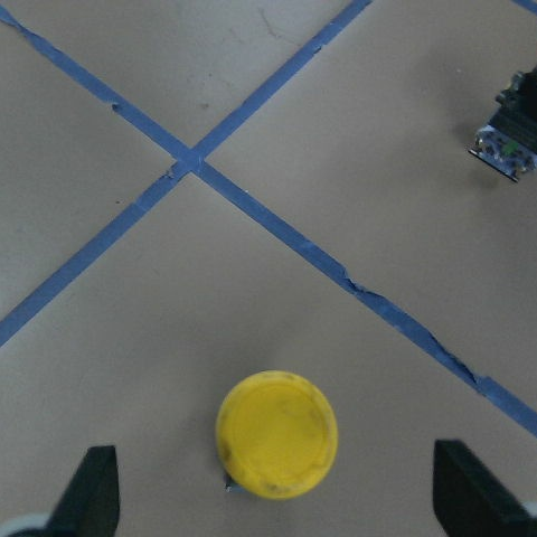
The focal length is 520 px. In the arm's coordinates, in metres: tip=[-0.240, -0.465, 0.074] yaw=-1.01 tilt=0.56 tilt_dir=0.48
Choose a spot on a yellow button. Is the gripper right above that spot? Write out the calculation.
Yellow button: pixel (278, 433)
Going straight down, the gripper lands at: (265, 466)
Gap right in the picture ~ 0.005 m
Gap up in the picture ~ 0.011 m
Picture right, in the arm's axes = (cos(yaw), sin(yaw)) = (cos(-1.01), sin(-1.01)) = (0.532, -0.847)
Picture up, in the arm's axes = (-sin(yaw), cos(yaw)) = (0.847, 0.532)
Move = gap right * picture right + gap up * picture up = 0.005 * (0.532, -0.847) + 0.011 * (0.847, 0.532) = (0.012, 0.002) m
Goal = tip + move = (-0.240, -0.465) + (0.012, 0.002) = (-0.228, -0.463) m
Length of the move = sqrt(0.012**2 + 0.002**2) = 0.012 m
Lined up (within 0.02 m)? 0.012 < 0.02, so yes
